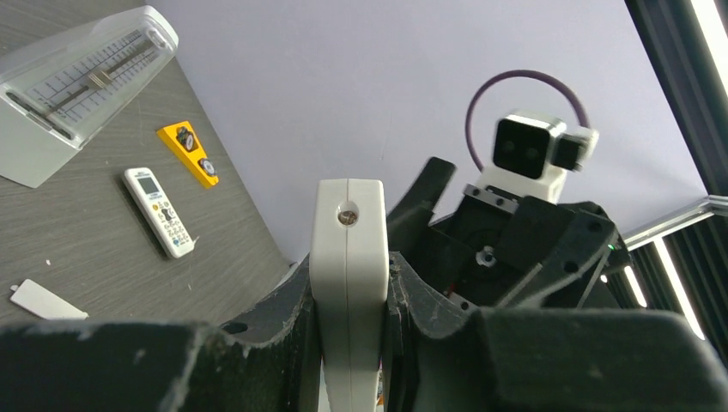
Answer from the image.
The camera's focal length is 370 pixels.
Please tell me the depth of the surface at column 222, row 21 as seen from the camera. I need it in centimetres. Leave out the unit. 83.9
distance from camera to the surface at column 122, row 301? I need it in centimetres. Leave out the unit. 40.0
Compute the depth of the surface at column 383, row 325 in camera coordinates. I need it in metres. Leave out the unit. 0.106
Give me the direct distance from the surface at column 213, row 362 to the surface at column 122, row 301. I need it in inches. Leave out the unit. 17.7
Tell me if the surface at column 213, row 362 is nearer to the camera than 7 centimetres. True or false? true
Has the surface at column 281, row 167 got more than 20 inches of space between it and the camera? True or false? true
